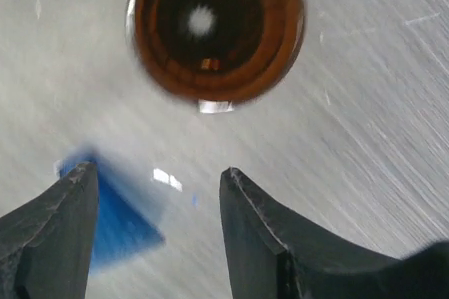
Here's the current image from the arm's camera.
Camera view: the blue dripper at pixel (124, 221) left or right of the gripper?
left
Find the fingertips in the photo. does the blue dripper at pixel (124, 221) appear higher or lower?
lower
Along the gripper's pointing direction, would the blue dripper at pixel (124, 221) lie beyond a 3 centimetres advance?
yes
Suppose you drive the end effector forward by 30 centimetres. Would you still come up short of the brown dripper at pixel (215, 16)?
no
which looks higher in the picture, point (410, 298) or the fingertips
the fingertips
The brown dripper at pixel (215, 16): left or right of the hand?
right
